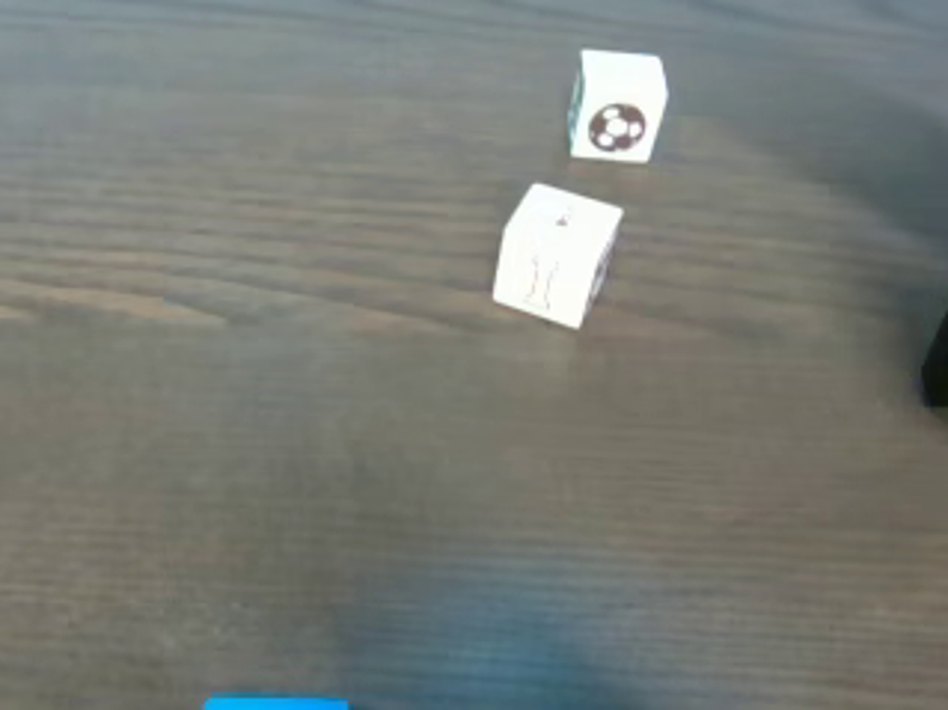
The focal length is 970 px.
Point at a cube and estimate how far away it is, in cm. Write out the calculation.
Position in the image: (613, 120)
Edges: (612, 158), (623, 54)
Apparent size = √((623 - 612)² + (158 - 54)²) = 105 px
Real size ≈ 3.7 cm
Depth = focal length × real size / apparent size = 970 × 3.7 / 105 = 34.2 cm
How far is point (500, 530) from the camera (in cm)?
26.3
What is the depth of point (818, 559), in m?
0.259
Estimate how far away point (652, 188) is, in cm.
36.4
